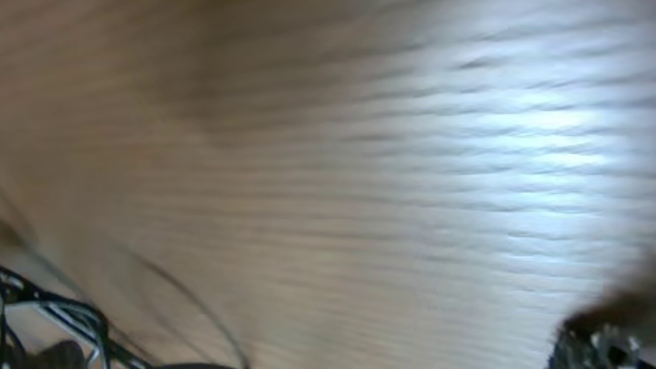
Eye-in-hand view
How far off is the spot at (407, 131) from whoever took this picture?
8 cm or so.
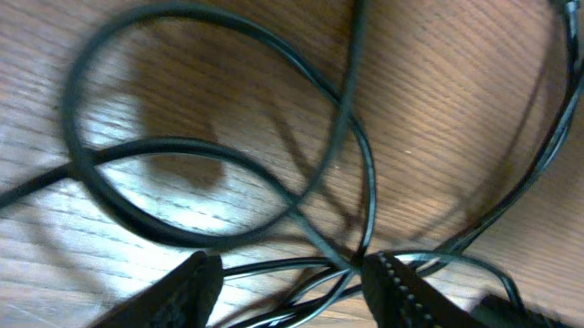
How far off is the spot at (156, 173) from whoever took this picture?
11 cm or so.
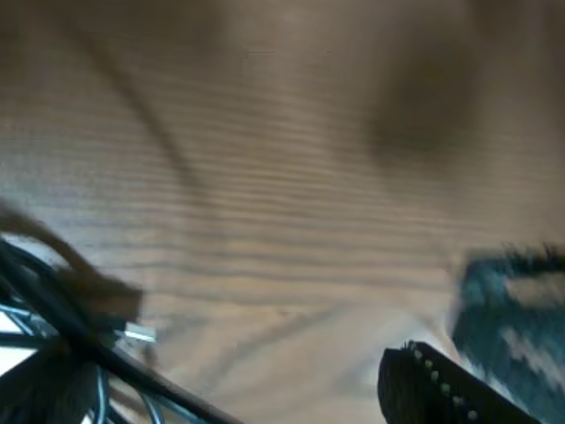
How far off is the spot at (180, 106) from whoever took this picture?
19 cm or so.
